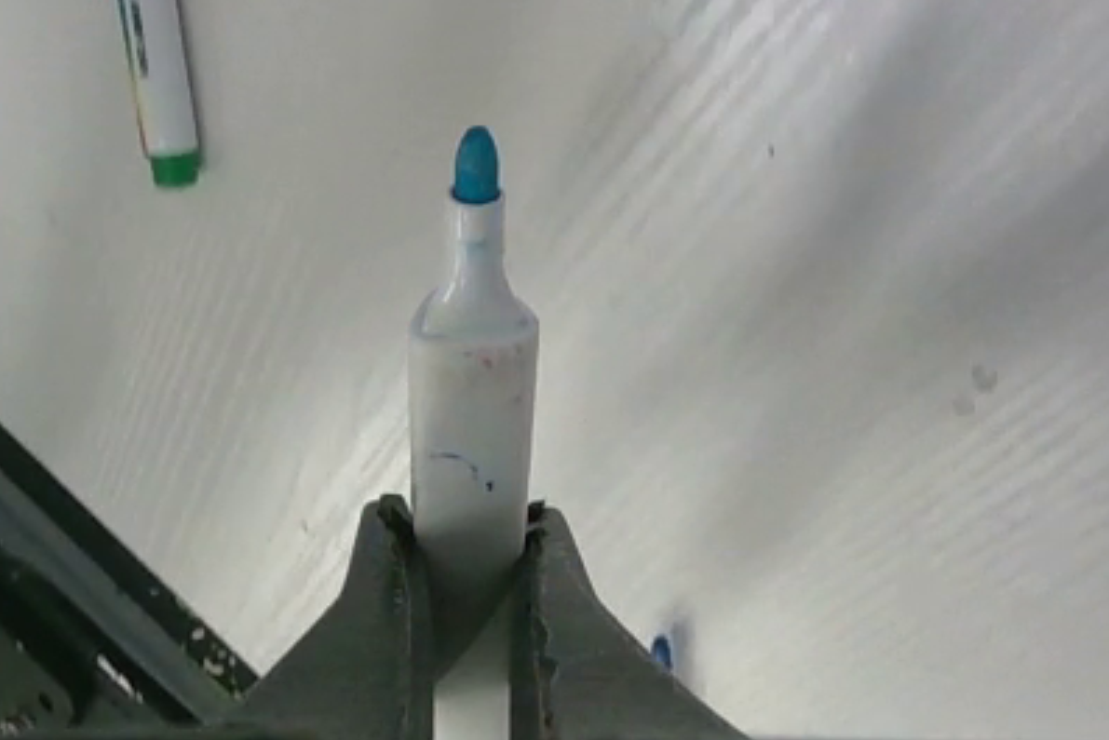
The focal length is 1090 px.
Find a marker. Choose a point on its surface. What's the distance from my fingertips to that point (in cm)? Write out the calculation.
Where the fingertips would meet: pixel (480, 521), depth: about 14.9 cm
Marker: pixel (473, 336), depth: about 10.5 cm
Ahead = object depth - fingertip depth = 10.5 - 14.9 = -4.4 cm
Right of the fingertips: about 0.0 cm
Down from the fingertips: about -2.3 cm
Distance = sqrt(ahead^2 + right^2 + down^2) = sqrt((-4.4)^2 + 0.0^2 + (-2.3)^2) = 5.0 cm
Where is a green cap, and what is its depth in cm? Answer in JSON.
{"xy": [174, 171], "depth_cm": 21.3}
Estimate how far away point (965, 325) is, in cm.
15.7
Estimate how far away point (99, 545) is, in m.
0.326
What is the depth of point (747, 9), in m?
0.153
